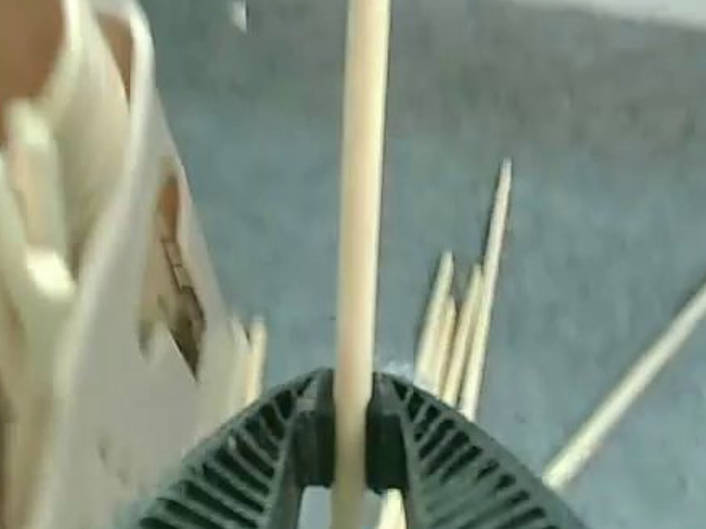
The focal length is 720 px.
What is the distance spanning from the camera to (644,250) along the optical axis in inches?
12.17

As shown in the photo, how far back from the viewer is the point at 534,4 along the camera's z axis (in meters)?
0.379

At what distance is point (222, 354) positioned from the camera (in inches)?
10.19

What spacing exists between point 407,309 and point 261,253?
0.067 metres

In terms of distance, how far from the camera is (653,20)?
374 mm

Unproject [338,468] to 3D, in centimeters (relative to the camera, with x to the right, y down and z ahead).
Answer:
(-0.2, 3.4, 12.1)

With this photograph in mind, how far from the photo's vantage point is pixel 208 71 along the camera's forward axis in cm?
35.7

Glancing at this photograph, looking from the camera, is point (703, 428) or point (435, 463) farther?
point (703, 428)

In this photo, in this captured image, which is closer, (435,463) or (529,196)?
(435,463)

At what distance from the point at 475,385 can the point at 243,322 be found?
3.77 inches

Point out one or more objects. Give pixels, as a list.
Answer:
- basket (116, 293)

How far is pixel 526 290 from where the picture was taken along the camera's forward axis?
0.987 ft

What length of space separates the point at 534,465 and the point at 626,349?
6.2 centimetres

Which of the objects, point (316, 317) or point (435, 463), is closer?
point (435, 463)

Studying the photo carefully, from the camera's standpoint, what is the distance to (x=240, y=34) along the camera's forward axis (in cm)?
36.8

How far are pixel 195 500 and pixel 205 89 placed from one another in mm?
285

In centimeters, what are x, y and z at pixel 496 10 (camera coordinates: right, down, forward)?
(7.6, -13.5, 37.7)

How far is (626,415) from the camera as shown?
0.276 m
